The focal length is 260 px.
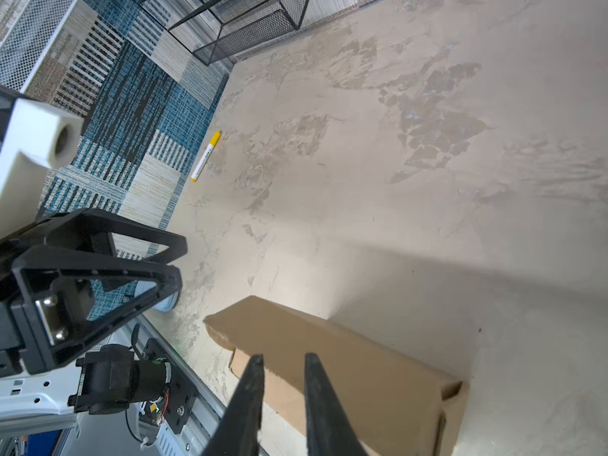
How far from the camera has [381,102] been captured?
414 millimetres

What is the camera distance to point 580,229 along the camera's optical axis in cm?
25.0

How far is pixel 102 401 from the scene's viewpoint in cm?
35.0

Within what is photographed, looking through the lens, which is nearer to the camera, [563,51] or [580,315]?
[580,315]

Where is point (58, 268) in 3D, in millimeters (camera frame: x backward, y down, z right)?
(-128, 21, -134)

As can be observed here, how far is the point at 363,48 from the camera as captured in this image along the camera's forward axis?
475 millimetres

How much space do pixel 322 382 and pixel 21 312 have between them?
16.1 centimetres

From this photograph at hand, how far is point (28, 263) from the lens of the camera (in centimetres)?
11.9

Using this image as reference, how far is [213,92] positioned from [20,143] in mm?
766

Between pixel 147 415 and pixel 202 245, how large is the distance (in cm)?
31.5

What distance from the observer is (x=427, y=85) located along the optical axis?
379 millimetres

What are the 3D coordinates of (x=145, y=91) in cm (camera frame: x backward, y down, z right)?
(-64.6, -34.0, -42.4)

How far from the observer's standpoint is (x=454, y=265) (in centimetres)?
29.1

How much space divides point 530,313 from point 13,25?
0.884 m

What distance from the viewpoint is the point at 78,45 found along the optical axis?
1.739ft

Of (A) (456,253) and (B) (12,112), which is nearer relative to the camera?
(B) (12,112)

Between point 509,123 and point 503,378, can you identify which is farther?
point 509,123
